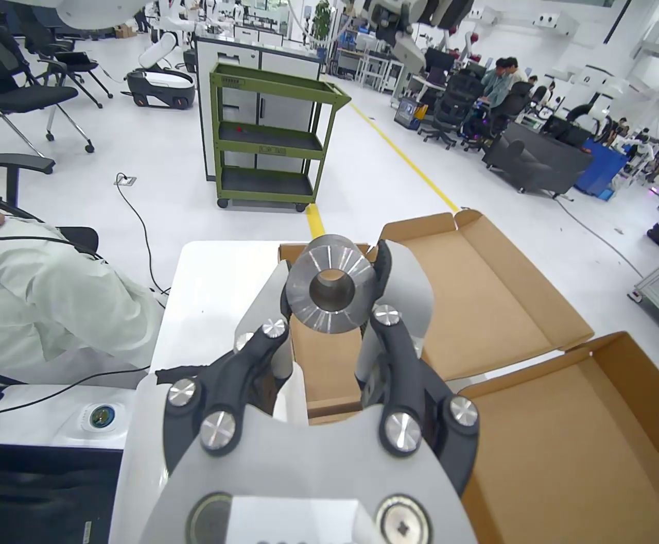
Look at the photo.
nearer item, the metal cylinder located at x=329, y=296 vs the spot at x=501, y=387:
The metal cylinder located at x=329, y=296
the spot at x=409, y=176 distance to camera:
2.343 m
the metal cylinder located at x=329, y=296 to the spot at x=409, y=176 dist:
2.511 m
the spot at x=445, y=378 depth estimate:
0.368 m
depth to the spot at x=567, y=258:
1.826 m
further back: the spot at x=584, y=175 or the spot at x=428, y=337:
The spot at x=584, y=175
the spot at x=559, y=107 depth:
2.342 m
